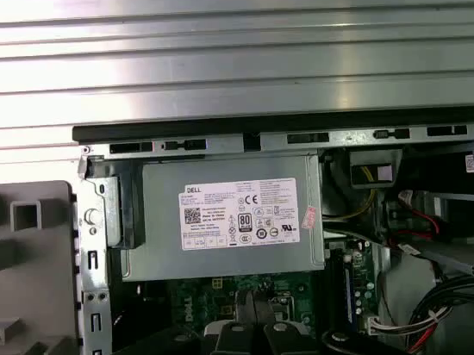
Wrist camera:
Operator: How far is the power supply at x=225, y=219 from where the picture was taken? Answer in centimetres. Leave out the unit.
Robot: 22.4
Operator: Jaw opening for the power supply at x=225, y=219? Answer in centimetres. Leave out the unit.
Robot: 7.6
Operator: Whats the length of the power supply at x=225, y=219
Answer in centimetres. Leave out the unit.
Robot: 11.5
